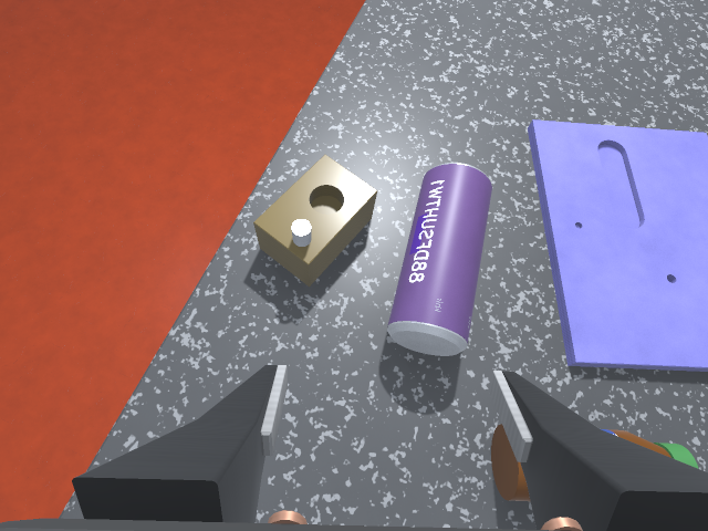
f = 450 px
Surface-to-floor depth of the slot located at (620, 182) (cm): 0.6 cm
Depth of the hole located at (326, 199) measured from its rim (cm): 1.4 cm
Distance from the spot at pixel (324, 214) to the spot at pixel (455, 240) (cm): 9.6 cm
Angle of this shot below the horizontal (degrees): 65°
